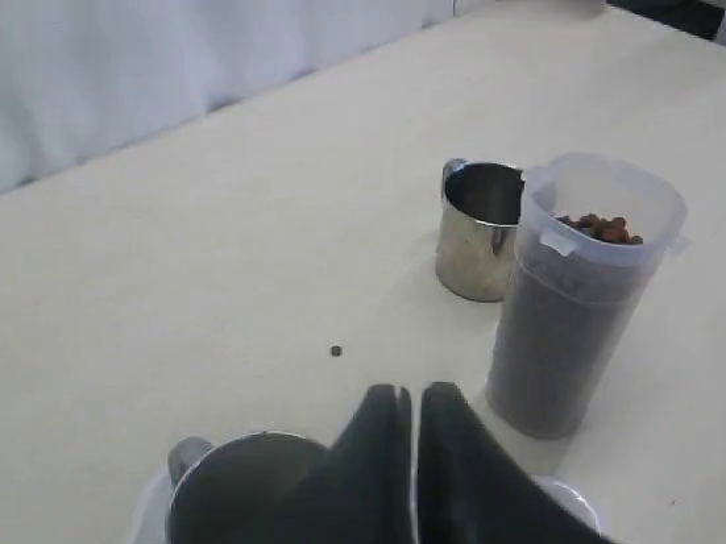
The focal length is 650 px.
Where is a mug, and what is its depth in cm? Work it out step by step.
Location: (481, 191)
Edges: (470, 300), (484, 162)
Size in pixels = √((484 − 470)² + (300 − 162)²) = 139 px
Actual size ≈ 11.2 cm
Distance from the camera = focal length × actual size ÷ size in pixels = 650 × 11.2 ÷ 139 = 52.4 cm
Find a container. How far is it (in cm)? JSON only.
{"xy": [575, 289], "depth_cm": 33.8}
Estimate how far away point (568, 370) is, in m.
0.386
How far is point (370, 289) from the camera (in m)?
0.538
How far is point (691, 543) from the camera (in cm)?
39.6
